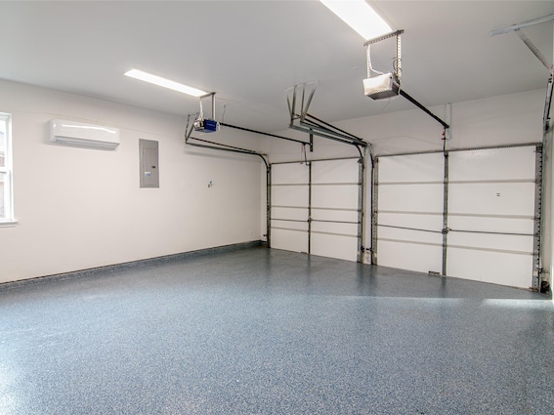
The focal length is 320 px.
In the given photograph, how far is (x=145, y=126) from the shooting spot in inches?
215

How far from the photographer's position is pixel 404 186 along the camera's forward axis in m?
5.65

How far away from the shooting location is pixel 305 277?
4943 millimetres

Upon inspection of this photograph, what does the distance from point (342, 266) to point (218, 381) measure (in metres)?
3.99

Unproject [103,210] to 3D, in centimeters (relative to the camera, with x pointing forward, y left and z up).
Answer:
(495, 276, -5)

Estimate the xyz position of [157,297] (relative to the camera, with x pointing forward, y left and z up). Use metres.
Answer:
(3.91, 1.49, -1.12)

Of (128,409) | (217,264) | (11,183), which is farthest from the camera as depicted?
(217,264)

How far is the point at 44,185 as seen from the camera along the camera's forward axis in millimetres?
4313

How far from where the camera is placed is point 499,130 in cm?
473

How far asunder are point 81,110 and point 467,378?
5.56 m

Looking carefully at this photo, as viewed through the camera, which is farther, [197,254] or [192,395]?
[197,254]

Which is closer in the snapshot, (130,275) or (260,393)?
(260,393)

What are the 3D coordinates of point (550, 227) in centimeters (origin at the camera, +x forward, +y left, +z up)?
(426, -363, -26)

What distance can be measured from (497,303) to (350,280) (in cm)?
182

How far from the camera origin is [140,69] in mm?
3669

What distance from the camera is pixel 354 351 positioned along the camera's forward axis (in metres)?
2.62

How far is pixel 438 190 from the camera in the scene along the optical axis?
17.3 feet

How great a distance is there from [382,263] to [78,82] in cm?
559

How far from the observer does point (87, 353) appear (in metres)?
2.51

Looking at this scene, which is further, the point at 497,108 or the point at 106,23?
the point at 497,108

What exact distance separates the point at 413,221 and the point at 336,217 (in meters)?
1.52

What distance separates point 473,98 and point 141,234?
5786 mm

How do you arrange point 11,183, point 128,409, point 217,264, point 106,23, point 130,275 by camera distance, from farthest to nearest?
1. point 217,264
2. point 130,275
3. point 11,183
4. point 106,23
5. point 128,409
